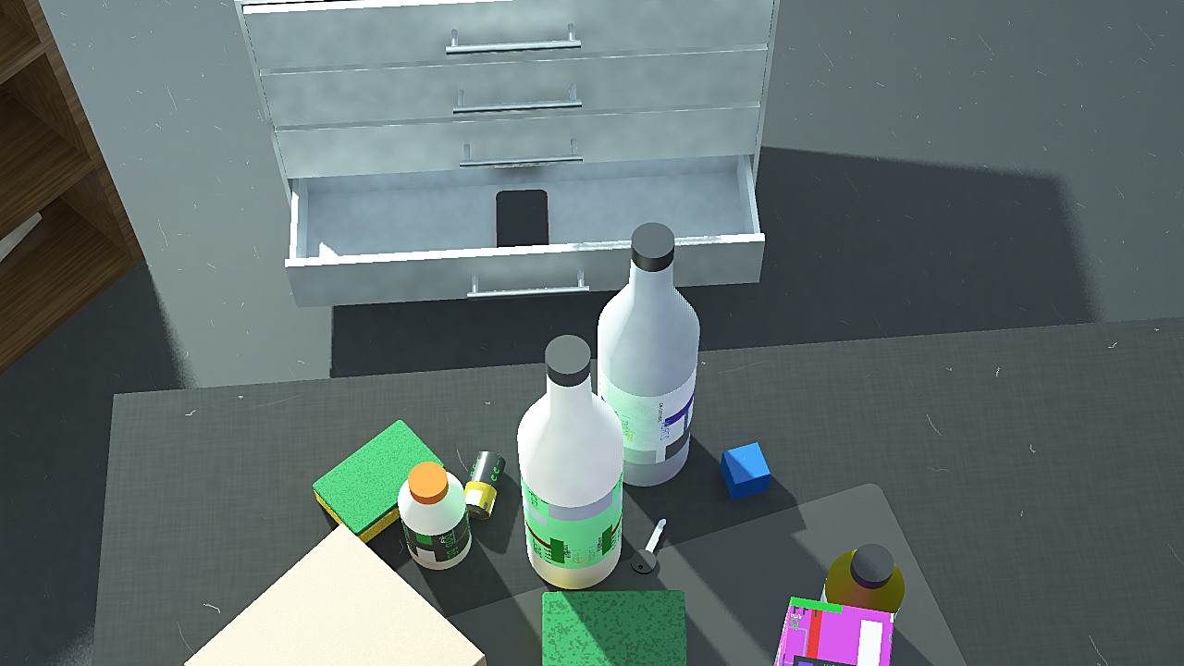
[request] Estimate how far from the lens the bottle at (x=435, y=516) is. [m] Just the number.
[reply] 1.26
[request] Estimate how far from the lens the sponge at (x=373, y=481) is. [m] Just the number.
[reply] 1.34
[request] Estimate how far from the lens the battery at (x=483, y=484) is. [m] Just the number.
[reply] 1.34
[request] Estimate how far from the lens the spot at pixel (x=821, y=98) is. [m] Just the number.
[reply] 2.57
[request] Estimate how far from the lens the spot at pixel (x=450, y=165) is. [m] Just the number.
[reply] 2.20
